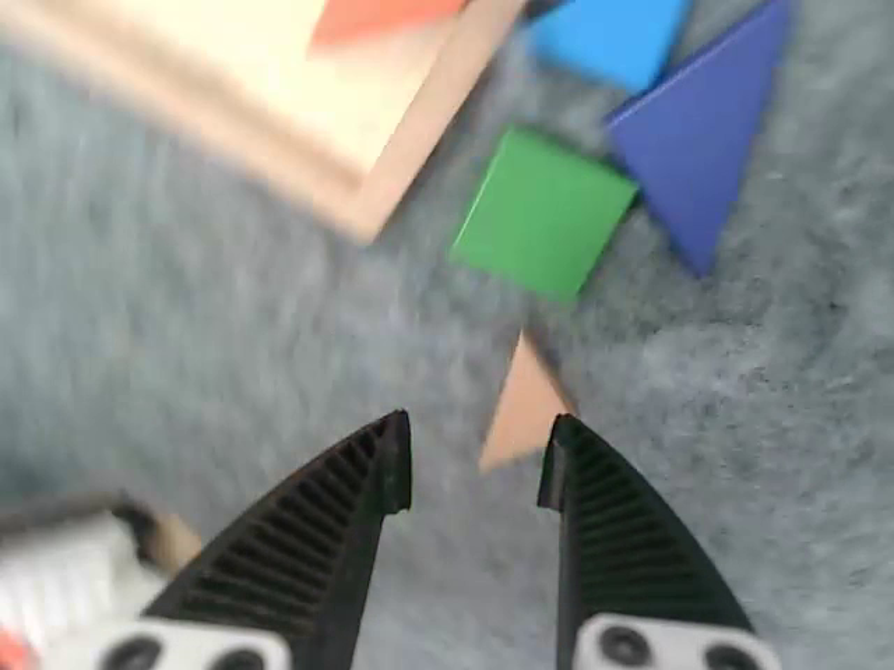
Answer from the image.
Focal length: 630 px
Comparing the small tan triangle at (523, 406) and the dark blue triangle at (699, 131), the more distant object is the small tan triangle.
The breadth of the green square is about 34 millimetres.
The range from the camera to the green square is 154 millimetres.
